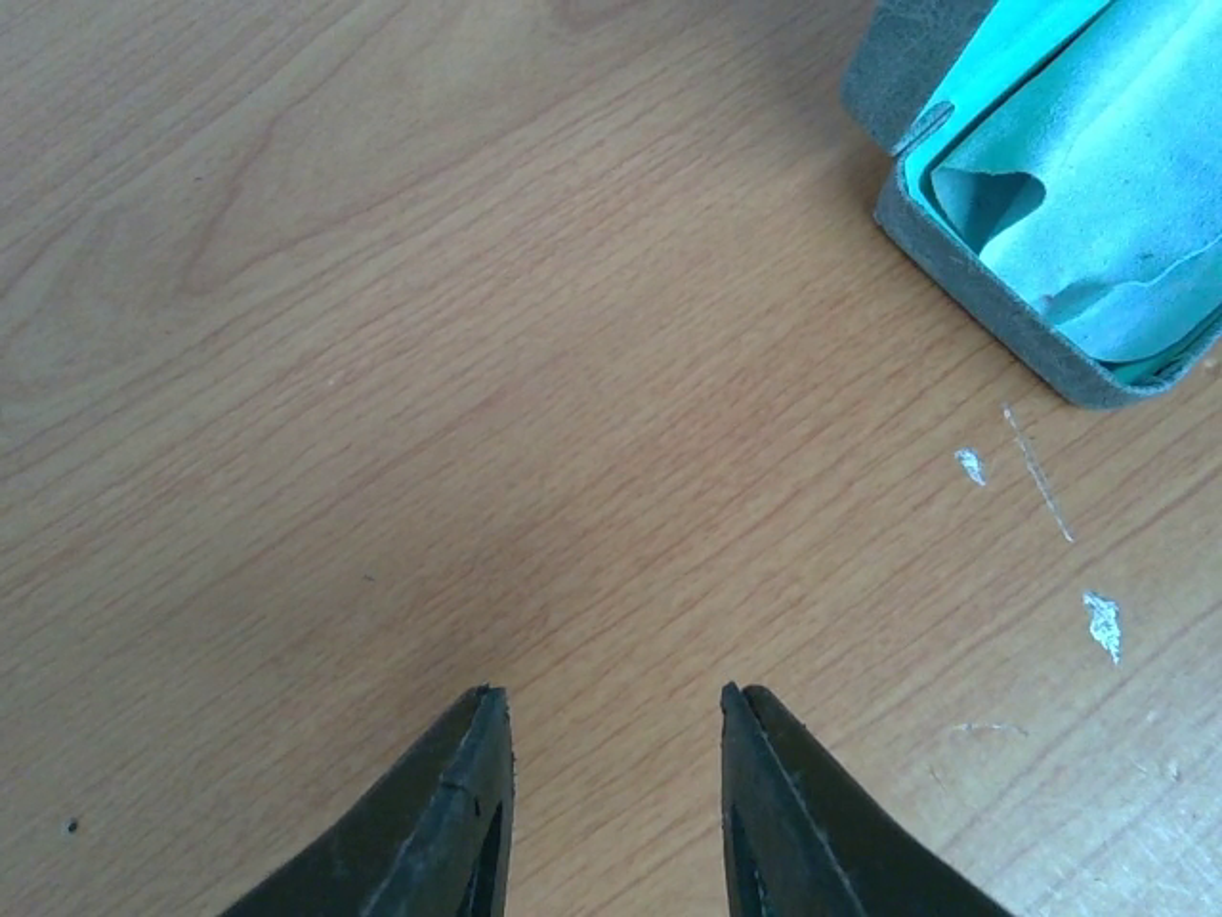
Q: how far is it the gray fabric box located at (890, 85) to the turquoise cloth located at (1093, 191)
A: Around 0.060 meters.
